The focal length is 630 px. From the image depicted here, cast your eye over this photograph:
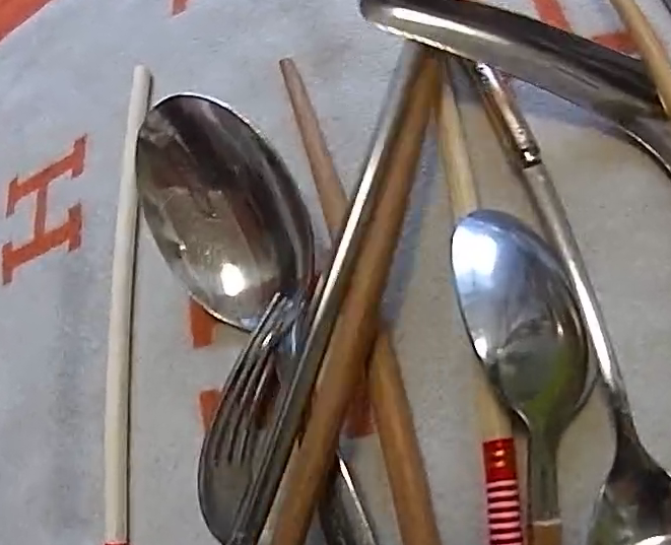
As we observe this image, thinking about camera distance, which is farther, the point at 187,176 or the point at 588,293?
the point at 187,176

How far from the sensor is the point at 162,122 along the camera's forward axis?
0.462 ft

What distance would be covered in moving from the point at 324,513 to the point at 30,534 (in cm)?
10.8

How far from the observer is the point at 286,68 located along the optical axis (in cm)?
16.9

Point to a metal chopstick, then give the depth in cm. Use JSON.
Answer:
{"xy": [365, 192], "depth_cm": 13.2}

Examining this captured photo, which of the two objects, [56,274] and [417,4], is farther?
[56,274]

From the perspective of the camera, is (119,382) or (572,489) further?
(119,382)

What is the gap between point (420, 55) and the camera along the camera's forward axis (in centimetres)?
14.2

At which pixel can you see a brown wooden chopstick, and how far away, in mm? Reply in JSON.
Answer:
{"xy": [340, 344], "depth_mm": 124}

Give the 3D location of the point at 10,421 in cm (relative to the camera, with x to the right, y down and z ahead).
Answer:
(-10.8, 4.6, 18.3)

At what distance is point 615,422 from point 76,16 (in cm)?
24.5

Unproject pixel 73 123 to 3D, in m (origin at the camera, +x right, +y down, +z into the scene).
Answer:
(-0.092, -0.059, 0.209)

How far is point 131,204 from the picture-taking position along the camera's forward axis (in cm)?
18.1

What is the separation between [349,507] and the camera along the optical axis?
0.402ft

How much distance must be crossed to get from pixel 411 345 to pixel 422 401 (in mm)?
12

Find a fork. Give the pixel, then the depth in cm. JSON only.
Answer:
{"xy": [249, 405], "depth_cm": 13.3}

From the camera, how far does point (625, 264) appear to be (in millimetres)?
116

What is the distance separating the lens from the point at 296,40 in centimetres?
17.1

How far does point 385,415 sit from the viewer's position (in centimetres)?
12.5

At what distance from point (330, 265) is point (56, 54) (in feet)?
0.583
